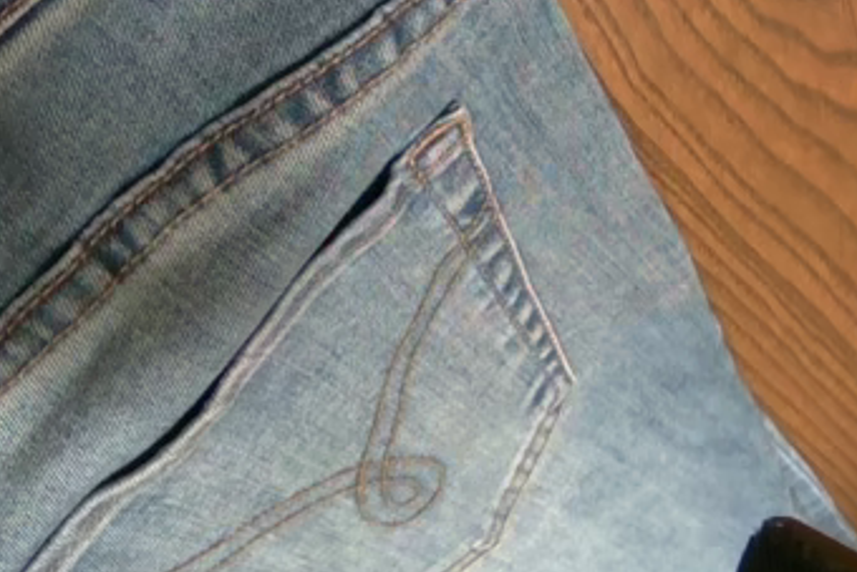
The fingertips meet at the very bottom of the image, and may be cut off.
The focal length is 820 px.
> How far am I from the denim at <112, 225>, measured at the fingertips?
The gap is 8.4 cm.
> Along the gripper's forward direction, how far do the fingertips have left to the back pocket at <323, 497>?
Roughly 9.1 cm ahead of the tips.
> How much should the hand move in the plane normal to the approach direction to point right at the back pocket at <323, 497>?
It's 0.8 cm left and 7.6 cm down.
